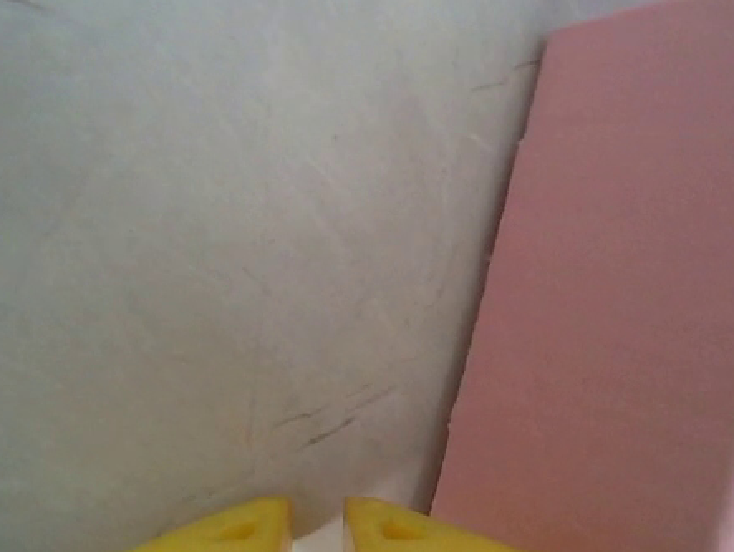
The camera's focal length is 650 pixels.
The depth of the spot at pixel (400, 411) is 10 cm.
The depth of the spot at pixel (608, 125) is 9 cm.
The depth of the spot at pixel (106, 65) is 7 cm.
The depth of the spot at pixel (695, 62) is 8 cm.
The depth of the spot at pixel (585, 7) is 11 cm.
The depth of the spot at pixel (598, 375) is 8 cm.
